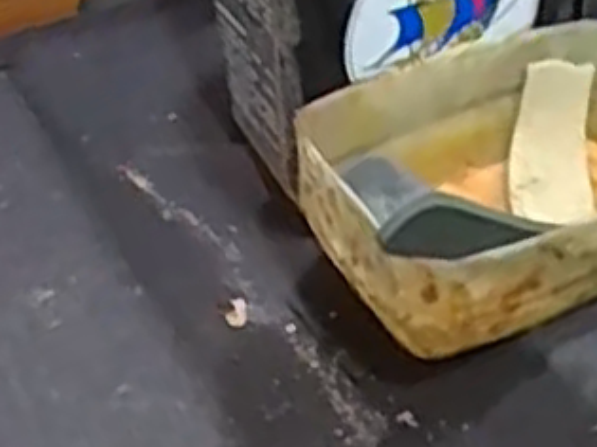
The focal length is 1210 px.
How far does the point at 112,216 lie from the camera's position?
642 mm

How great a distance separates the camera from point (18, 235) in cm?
60.5

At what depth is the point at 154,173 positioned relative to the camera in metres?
0.698

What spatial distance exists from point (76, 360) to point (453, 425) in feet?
0.553

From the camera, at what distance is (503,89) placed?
1.970 feet

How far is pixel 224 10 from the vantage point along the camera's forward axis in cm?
61.0

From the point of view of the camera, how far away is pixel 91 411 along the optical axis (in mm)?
511

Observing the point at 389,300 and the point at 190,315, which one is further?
the point at 190,315

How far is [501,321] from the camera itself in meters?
0.504

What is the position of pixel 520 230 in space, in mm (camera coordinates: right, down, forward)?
(85, 3, 475)

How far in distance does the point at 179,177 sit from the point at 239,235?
0.067 m

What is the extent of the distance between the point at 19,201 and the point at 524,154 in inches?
10.22

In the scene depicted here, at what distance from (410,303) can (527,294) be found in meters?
0.050

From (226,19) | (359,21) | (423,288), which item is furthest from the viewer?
(226,19)

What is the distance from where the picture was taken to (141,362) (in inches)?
20.97

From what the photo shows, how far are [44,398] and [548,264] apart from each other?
0.719 feet

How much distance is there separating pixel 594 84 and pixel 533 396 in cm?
16.9

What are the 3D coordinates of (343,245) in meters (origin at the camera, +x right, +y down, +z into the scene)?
(0.019, 0.009, 0.515)

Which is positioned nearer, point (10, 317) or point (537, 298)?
point (537, 298)

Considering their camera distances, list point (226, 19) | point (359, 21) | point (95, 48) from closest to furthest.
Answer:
point (359, 21)
point (226, 19)
point (95, 48)

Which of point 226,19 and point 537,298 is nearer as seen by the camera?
point 537,298

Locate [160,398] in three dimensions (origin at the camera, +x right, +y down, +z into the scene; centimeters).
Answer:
(-5.9, 7.5, 51.7)

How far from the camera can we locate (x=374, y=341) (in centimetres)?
57.6
